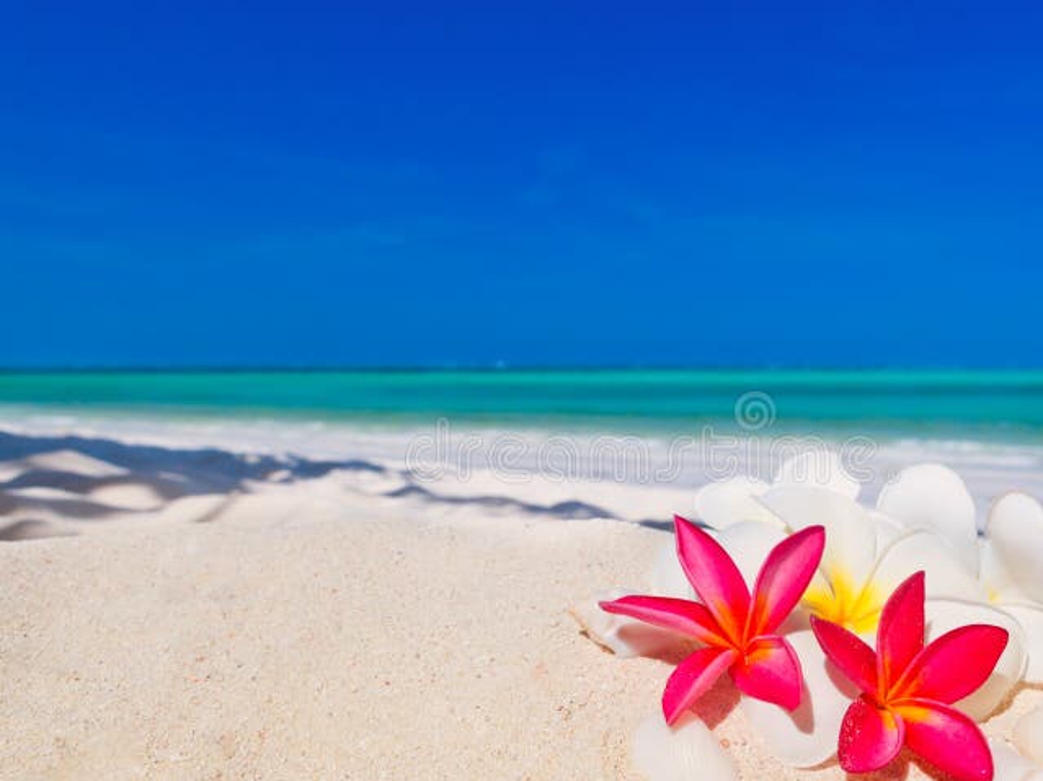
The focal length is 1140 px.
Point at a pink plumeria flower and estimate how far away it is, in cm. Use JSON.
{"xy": [732, 618], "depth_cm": 34.5}
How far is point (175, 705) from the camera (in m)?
0.357
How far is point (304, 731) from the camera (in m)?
0.347
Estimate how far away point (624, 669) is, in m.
0.374
